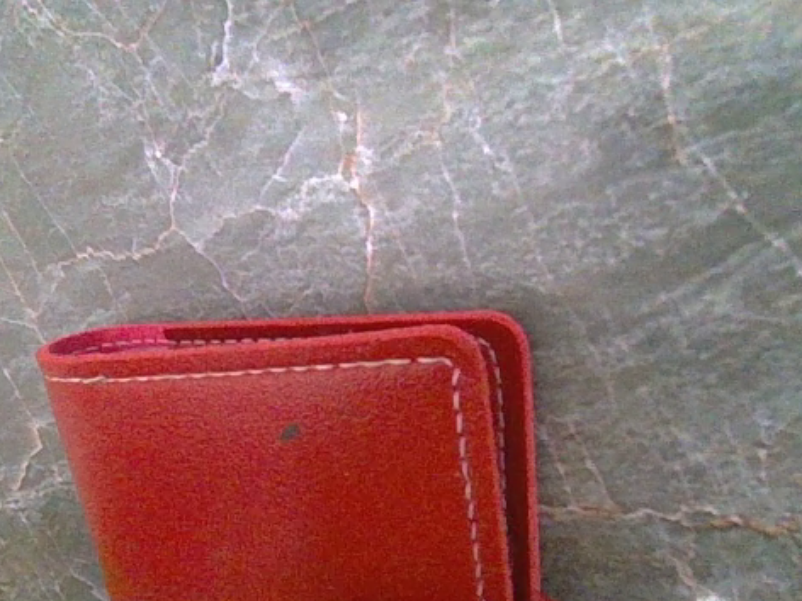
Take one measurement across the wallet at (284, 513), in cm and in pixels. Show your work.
Actual size: about 7.0 cm
Edge pixels: (86, 521), (538, 505)
Size in the image = sqrt((538 - 86)^2 + (521 - 505)^2) = 452 px
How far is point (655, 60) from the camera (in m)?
0.071
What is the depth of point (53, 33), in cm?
10.4
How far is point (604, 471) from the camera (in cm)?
8.7
